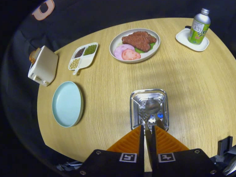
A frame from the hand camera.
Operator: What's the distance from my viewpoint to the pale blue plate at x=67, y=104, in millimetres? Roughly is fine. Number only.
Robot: 403
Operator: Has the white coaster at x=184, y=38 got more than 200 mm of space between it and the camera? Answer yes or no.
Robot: Yes
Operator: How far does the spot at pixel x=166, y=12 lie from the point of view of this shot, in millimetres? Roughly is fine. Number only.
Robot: 402
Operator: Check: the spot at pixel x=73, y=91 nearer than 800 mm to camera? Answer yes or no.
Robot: Yes
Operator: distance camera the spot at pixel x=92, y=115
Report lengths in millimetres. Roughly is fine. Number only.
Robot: 348
